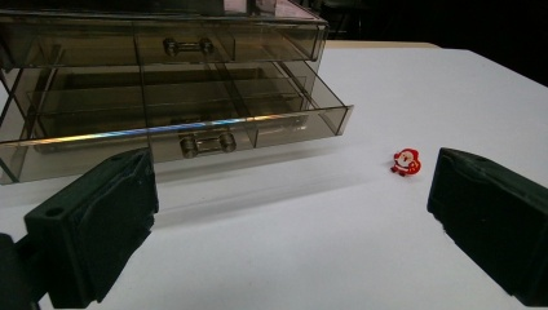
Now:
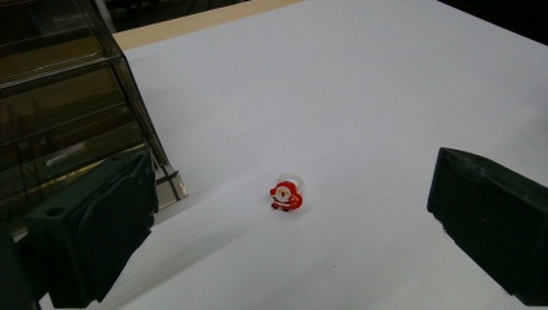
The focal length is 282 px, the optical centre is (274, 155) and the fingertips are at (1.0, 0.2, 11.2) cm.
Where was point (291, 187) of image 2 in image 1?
[414, 153]
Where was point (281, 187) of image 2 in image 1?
[405, 153]
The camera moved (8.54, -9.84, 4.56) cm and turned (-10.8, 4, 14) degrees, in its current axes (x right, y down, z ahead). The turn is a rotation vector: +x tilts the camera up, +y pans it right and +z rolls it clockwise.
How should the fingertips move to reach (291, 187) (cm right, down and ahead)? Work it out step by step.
Same point in image 1: (414, 153)
Lens distortion: small
Without the rotation = (414, 153) rotated by (10.8, -4, -14) degrees = (383, 69)
Disparity in y = 69 - 187 = -118 px
Pixels from centre = 69 - 155 = -86 px
Depth = (focal length · move down - pixels from centre · move ahead) / disparity = (282 · (-9.84) - (-86) · 4.56) / (-118) = (-2774.88 - (-392.16)) / (-118) = -2382.72 / (-118) = 20.2 cm
Right of the camera = (x - centre x) · depth / focal length = (291 - 274) · 20.2 / 282 = 1.2 cm
Down from the camera = (y - centre y) · depth / focal length = (187 - 155) · 20.2 / 282 = 2.3 cm
Offset = (right, down, depth) - fingertips = (1.2, 2.3, 20.2) - (1.0, 0.2, 11.2) = (0.2, 2.1, 9.0) cm
If I closed now, would that point be between the fingertips? no
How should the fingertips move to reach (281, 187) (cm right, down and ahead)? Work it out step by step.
Same point in image 1: (405, 153)
Lens distortion: small
Without the rotation = (405, 153) rotated by (10.8, -4, -14) degrees = (375, 71)
Disparity in y = 71 - 187 = -116 px
Pixels from centre = 71 - 155 = -84 px
Depth = (focal length · move down - pixels from centre · move ahead) / disparity = (282 · (-9.84) - (-84) · 4.56) / (-116) = (-2774.88 - (-383.04)) / (-116) = -2391.84 / (-116) = 20.6 cm
Right of the camera = (x - centre x) · depth / focal length = (281 - 274) · 20.6 / 282 = 0.5 cm
Down from the camera = (y - centre y) · depth / focal length = (187 - 155) · 20.6 / 282 = 2.3 cm
Offset = (right, down, depth) - fingertips = (0.5, 2.3, 20.6) - (1.0, 0.2, 11.2) = (-0.5, 2.1, 9.4) cm
If I closed now, would that point be between the fingertips? no
